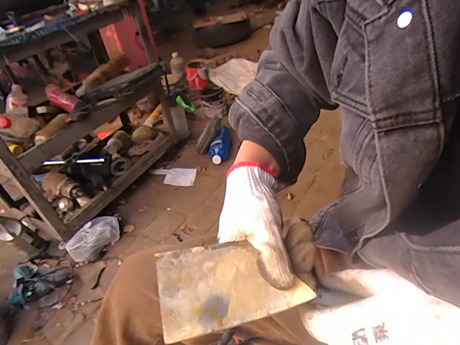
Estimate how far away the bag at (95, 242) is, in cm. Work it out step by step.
Endpoints: (71, 258), (117, 218)
Actual size: about 22.3 cm
Apparent size = sqrt((117 - 71)^2 + (258 - 218)^2) = 61 px
Focal length: about 300 px
Depth = focal length * actual size / apparent size = 300 * 22.3 / 61 = 109.7 cm
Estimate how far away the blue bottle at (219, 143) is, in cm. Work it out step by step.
Endpoints: (229, 129), (213, 163)
Actual size: about 18.0 cm
Apparent size = sqrt((229 - 213)^2 + (163 - 129)^2) = 38 px
Depth = focal length * actual size / apparent size = 300 * 18.0 / 38 = 142.1 cm
